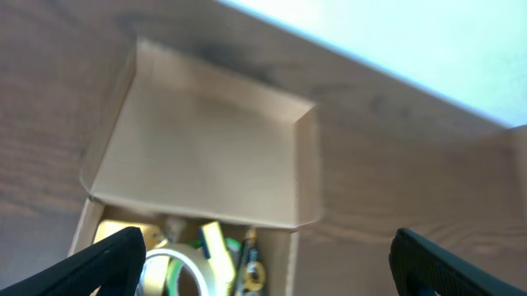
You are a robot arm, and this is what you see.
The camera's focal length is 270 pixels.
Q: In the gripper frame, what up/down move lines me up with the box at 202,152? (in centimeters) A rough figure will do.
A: 5 down
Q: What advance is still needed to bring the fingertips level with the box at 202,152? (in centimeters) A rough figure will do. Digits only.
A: 16
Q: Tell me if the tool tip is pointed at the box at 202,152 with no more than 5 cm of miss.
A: No.
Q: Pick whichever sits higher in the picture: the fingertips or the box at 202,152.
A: The box at 202,152.
